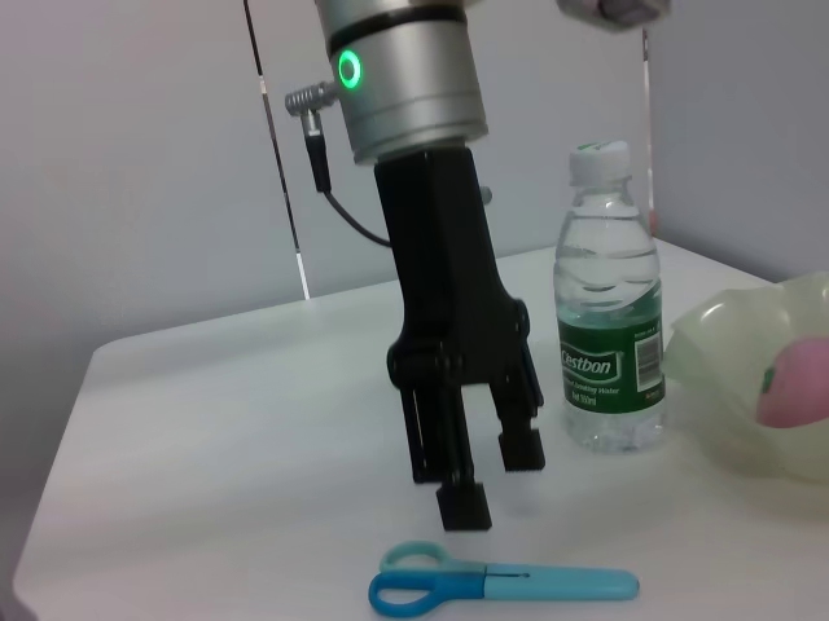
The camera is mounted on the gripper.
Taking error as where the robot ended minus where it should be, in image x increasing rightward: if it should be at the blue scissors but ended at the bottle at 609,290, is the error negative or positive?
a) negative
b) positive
b
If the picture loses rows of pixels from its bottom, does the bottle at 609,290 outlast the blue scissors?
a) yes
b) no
a
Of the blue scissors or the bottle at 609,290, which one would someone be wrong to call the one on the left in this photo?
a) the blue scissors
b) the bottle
b
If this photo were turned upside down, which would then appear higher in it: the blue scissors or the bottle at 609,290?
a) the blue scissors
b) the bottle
a
